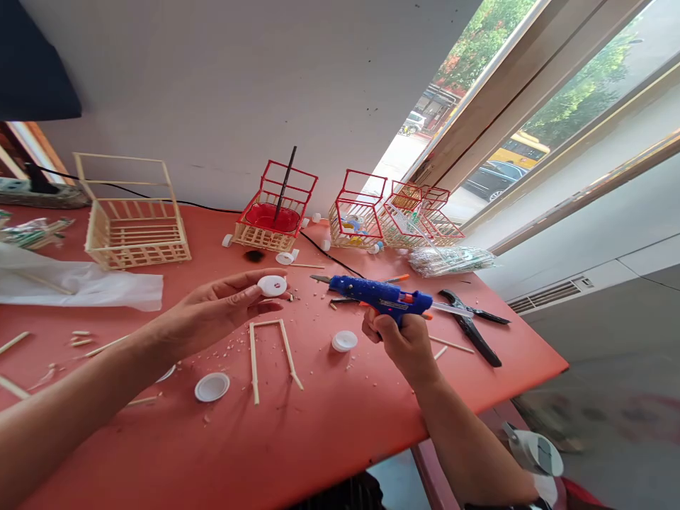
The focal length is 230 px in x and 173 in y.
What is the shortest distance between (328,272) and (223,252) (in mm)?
198

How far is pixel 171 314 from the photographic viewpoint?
0.686ft

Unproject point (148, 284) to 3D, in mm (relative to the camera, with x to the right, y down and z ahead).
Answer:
(-256, 53, 297)

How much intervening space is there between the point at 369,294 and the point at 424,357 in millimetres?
115

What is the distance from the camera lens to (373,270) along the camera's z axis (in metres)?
0.50

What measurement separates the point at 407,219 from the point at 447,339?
1.231ft

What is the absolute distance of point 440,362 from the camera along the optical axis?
37.4 centimetres

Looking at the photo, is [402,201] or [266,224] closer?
[266,224]

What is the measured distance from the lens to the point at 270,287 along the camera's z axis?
0.785ft

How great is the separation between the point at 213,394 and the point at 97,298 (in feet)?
0.66

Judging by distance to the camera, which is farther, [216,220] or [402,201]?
[402,201]

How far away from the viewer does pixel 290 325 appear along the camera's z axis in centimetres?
33.0

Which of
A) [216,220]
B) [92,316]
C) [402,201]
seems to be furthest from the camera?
[402,201]

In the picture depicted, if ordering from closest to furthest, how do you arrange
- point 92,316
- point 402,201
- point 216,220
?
1. point 92,316
2. point 216,220
3. point 402,201

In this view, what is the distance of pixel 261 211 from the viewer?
435mm

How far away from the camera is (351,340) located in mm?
326

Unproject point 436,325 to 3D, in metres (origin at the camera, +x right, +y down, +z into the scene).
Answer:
(0.184, 0.180, 0.431)

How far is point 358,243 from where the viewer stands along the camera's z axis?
19.53 inches

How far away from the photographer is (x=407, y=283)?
0.51 m

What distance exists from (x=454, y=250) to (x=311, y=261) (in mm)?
359

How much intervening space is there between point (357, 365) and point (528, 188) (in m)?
1.19

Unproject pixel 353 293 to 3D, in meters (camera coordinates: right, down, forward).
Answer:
(0.013, 0.052, 0.226)
